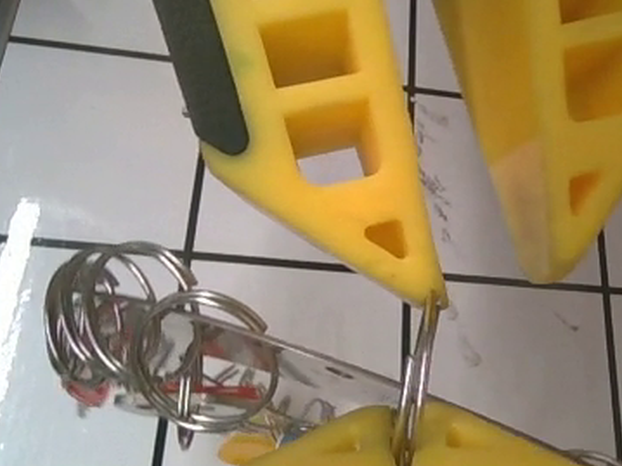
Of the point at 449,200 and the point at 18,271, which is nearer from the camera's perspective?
the point at 18,271

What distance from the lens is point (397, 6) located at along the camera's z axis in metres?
0.37

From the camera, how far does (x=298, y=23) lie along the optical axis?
0.08 meters

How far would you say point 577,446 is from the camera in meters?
0.30

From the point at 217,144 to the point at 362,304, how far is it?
9.23 inches

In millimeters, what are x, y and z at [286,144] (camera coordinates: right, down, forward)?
(-3, -11, 85)

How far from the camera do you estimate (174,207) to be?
320mm

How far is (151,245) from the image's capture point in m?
0.31

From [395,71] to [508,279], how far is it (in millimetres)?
256

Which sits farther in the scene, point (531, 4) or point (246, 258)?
point (246, 258)

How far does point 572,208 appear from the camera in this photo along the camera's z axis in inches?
3.59

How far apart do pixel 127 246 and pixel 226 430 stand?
8.9cm

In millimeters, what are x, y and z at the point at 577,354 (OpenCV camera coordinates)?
(125, 57, 312)

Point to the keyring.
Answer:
[421, 361]

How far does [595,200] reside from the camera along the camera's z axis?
90 mm

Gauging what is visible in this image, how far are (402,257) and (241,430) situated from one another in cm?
20.9

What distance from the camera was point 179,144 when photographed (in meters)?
0.33

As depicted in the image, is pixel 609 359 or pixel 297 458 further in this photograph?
pixel 609 359
